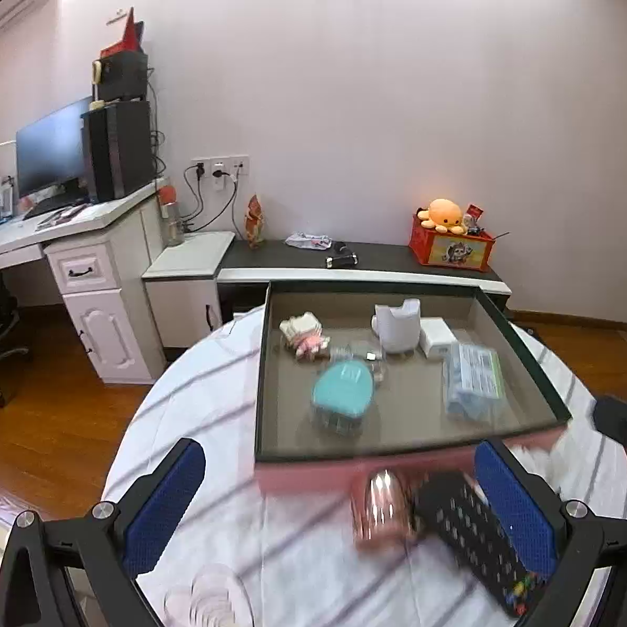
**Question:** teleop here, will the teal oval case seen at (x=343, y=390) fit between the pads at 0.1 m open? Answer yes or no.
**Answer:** Yes.

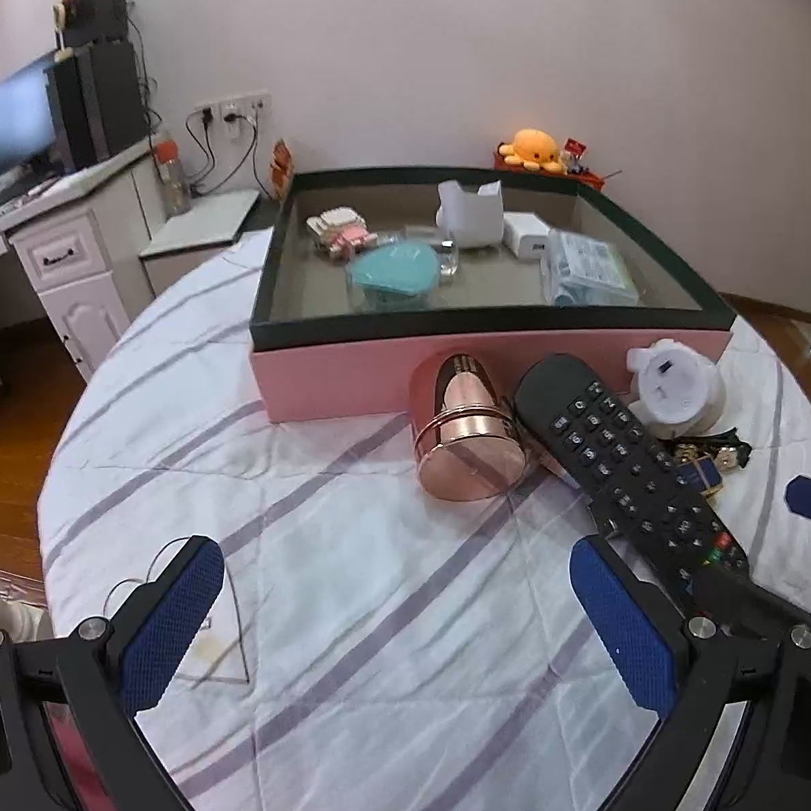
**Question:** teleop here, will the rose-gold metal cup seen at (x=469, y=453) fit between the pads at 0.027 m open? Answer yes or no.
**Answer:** No.

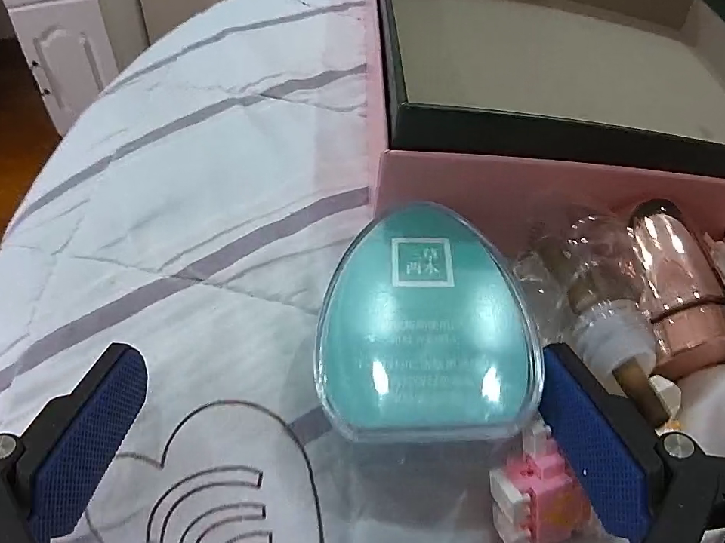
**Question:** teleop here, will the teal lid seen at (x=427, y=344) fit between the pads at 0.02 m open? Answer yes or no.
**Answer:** No.

